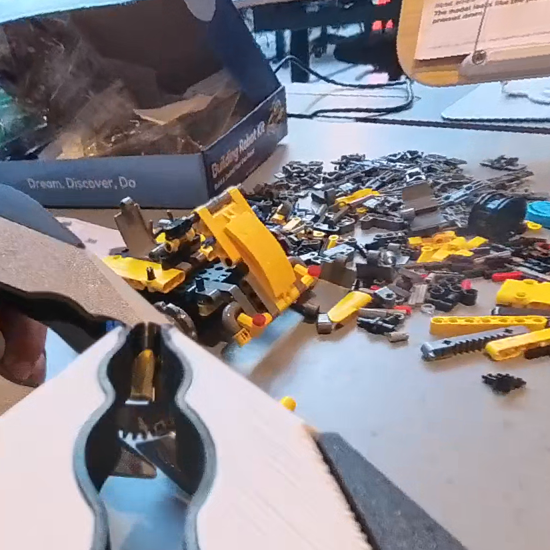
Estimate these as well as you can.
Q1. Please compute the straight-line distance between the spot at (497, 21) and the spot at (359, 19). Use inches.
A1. 82.2 inches

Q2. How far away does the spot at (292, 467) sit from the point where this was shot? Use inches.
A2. 3.5 inches

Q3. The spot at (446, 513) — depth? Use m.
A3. 0.223 meters

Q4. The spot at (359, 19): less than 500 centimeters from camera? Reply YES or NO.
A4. YES

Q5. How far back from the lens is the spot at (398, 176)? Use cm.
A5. 55.1 centimeters

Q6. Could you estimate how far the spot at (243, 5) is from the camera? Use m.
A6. 2.743 meters

